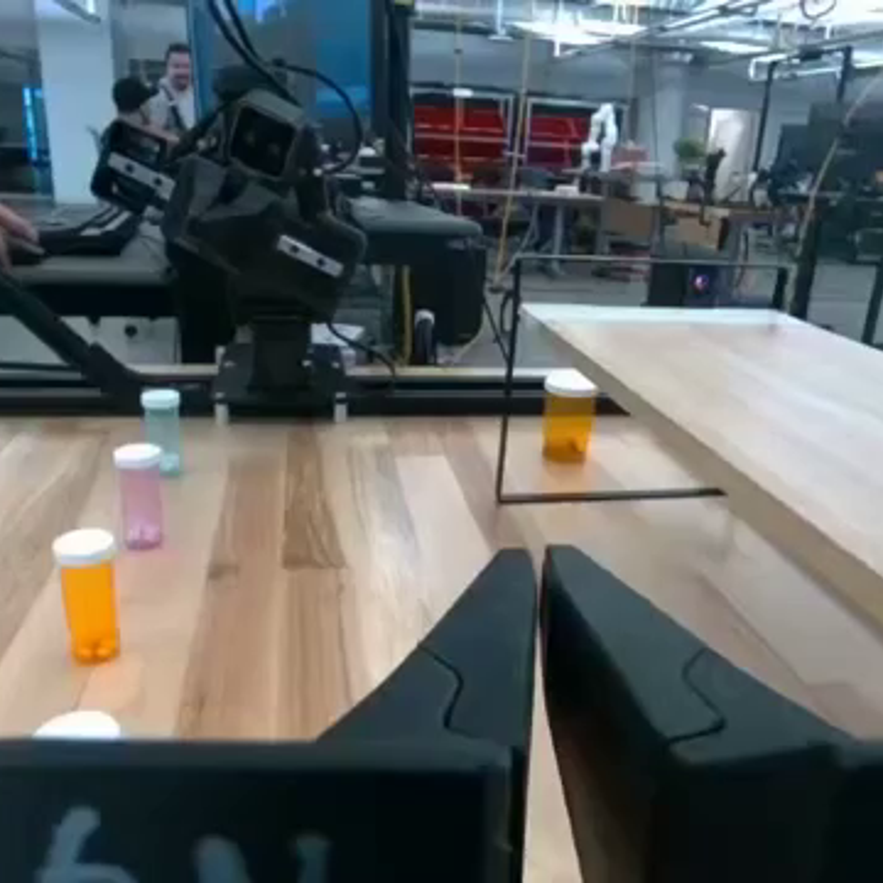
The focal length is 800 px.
The approach-axis offset between the TCP and the white cap at column 87, row 548 is 230 millimeters.
With respect to the fingers, the white cap at column 87, row 548 is located on the left.
The gripper's remaining advance to be level with the pink bottle is 344 millimeters.
To be in line with the pink bottle, the fingertips should slide 207 millimeters to the left.
